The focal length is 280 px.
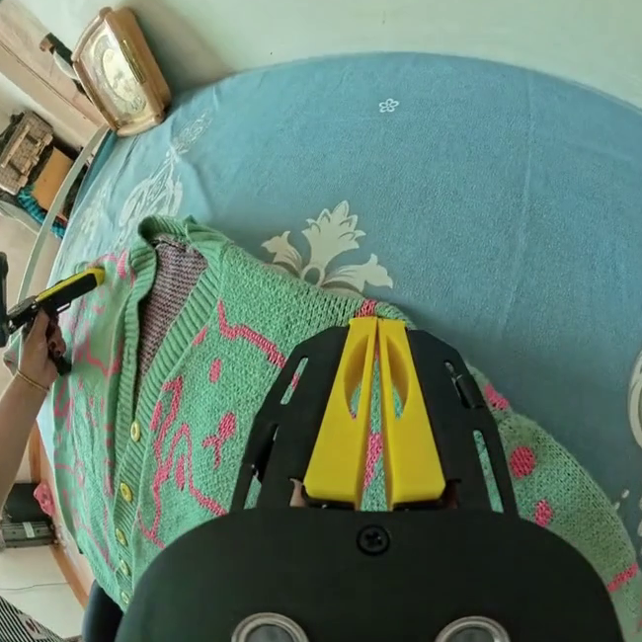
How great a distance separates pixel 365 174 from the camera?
23.9cm

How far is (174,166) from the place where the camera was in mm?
425

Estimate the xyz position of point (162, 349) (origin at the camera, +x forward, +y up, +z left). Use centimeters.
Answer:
(29.6, -3.1, 18.3)

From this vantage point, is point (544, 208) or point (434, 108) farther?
point (434, 108)

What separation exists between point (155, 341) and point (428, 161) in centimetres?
35.2

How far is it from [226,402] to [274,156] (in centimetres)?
27.4

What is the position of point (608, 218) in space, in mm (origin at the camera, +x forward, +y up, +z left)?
(133, 87, -226)

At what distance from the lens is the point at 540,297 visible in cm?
15.3

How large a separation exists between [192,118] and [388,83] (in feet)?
1.40

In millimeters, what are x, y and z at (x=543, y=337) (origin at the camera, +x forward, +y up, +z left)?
(148, -11, -150)

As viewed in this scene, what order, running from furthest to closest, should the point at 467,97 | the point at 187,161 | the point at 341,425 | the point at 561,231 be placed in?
the point at 187,161 > the point at 467,97 > the point at 561,231 > the point at 341,425

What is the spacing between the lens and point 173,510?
0.24 metres

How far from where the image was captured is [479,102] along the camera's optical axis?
0.20 metres

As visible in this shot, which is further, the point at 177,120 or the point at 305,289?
the point at 177,120

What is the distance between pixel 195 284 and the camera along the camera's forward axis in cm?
29.7

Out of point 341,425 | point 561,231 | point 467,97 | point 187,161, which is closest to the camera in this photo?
point 341,425

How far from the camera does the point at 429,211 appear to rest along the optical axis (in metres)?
0.20

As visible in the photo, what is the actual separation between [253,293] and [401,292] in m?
0.12

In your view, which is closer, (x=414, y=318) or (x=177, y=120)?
(x=414, y=318)

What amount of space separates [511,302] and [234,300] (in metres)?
0.23

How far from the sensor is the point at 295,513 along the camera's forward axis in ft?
0.16

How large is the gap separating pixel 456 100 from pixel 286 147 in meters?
0.20

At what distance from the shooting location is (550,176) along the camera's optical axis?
162 mm
